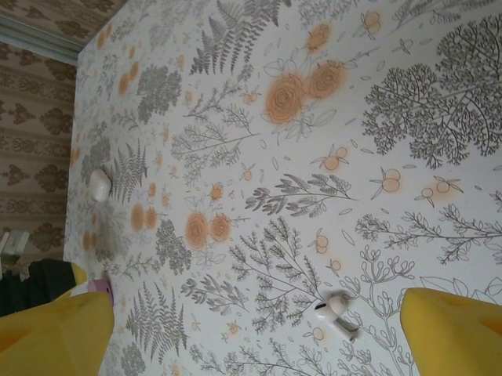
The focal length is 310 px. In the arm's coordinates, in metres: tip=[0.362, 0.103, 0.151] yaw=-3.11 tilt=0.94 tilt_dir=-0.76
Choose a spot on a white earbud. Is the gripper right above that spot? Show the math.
White earbud: pixel (333, 307)
Spot straight below the gripper: (407, 269)
Offset right in the picture ≈ -0.049 m
Offset up in the picture ≈ -0.026 m
Picture right, in the arm's axes = (cos(yaw), sin(yaw)) = (cos(-3.11), sin(-3.11)) = (-1.000, -0.032)
Picture up, in the arm's axes = (-sin(yaw), cos(yaw)) = (0.032, -1.000)
Move = offset right × picture right + offset up × picture up = -0.049 × (-1.000, -0.032) + (-0.026) × (0.032, -1.000) = (0.048, 0.028) m
Target = tip + move = (0.362, 0.103) + (0.048, 0.028) = (0.410, 0.131) m
Distance to move = √(0.048² + 0.028²) = 0.056 m
Lined up (within 0.02 m)? 0.056 ≥ 0.02, so no
